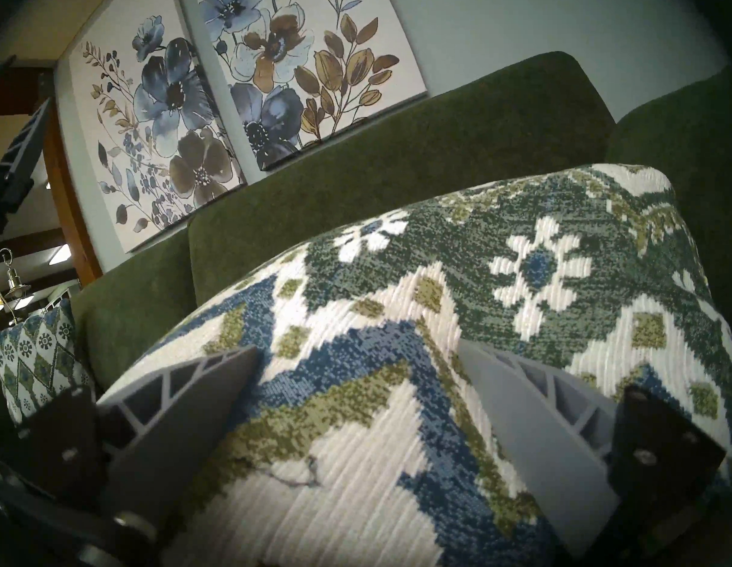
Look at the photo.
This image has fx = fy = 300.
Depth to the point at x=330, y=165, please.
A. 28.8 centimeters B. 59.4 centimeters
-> B.
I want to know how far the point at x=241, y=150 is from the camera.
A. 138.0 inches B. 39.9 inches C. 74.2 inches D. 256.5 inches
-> B.
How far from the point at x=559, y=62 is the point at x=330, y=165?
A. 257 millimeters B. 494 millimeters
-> B.
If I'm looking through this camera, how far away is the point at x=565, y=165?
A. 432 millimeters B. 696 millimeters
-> A.
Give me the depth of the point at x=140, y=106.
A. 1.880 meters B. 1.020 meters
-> B.
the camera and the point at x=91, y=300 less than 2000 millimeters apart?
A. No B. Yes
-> B.
